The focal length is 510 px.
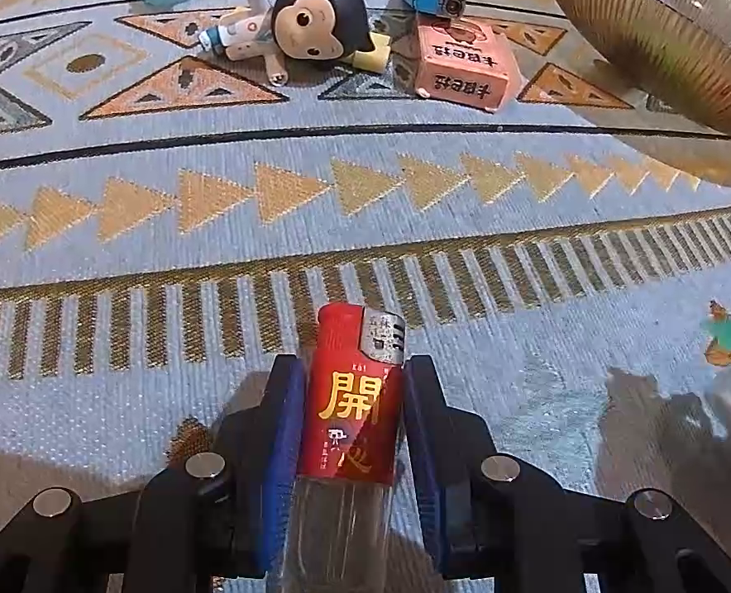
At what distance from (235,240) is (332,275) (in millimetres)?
32

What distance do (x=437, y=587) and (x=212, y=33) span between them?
0.209m

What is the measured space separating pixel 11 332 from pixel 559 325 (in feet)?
0.549

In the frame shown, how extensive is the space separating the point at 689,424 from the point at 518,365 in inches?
2.73

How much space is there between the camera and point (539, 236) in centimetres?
17.7

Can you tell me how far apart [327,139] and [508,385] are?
0.360ft

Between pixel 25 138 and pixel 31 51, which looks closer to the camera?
pixel 25 138

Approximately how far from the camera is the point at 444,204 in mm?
176

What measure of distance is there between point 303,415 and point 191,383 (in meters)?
0.034

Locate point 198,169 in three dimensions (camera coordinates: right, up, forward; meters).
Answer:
(-0.058, 0.043, 0.164)

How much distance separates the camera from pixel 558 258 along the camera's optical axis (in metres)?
0.173

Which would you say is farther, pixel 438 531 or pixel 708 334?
pixel 708 334

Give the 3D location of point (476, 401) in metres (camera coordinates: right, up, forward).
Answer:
(0.031, -0.030, 0.138)

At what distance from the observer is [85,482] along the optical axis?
0.344 feet

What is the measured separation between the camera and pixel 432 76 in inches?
7.93

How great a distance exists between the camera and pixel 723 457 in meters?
0.139

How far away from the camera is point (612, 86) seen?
260mm

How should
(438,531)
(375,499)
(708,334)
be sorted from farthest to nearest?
(708,334) > (375,499) > (438,531)

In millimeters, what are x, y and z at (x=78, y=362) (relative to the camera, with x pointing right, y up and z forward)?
(-76, -19, 120)

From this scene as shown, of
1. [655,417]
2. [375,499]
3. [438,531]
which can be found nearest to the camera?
[438,531]

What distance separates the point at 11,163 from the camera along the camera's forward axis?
0.492 feet

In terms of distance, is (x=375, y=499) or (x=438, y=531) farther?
(x=375, y=499)

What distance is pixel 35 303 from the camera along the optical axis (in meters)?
0.126
